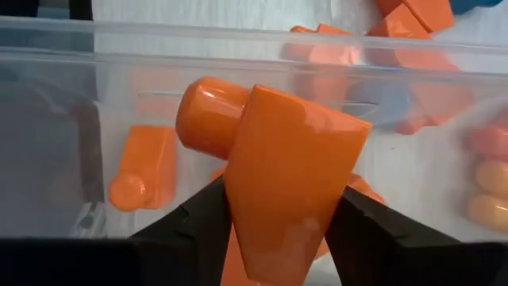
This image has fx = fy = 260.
From the tips of the fingers, how far is it to the orange block at <290, 167>, in meters? Number only. 0.028
